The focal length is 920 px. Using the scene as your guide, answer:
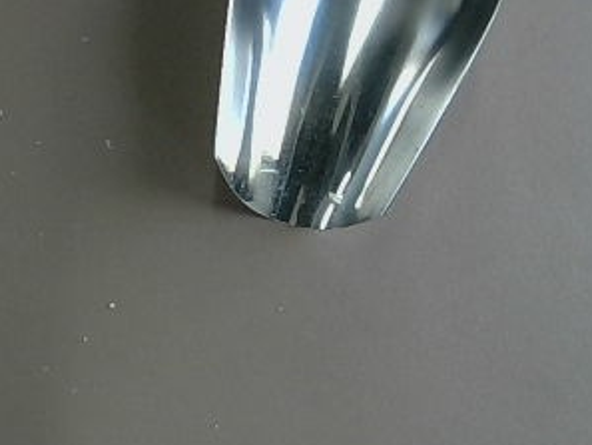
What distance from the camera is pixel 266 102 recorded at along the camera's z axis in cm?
35.1

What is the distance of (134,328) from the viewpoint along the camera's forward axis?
1.157ft

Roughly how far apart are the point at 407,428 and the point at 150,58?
0.176m

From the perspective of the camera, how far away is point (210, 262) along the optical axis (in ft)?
1.175

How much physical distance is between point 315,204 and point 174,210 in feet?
0.181

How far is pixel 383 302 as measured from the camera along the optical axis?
1.196 ft

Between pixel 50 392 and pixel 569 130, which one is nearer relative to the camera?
pixel 50 392

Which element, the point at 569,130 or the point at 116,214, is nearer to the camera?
the point at 116,214

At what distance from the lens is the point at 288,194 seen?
14.07 inches

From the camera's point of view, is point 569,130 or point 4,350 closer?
point 4,350

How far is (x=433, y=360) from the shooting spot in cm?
36.5

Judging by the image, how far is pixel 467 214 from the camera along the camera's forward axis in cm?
37.1

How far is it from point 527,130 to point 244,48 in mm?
120

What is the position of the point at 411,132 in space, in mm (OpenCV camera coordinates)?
(43, -34, 351)

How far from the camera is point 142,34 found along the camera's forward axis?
1.189 ft

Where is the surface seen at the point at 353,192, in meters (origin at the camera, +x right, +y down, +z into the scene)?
(0.022, -0.011, 0.354)

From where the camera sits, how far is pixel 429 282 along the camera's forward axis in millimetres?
367

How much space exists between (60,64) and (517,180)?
0.612 feet

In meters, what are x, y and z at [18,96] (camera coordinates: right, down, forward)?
(-0.109, -0.049, 0.355)

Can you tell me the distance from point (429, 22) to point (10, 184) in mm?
173

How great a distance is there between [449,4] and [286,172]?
0.287 ft
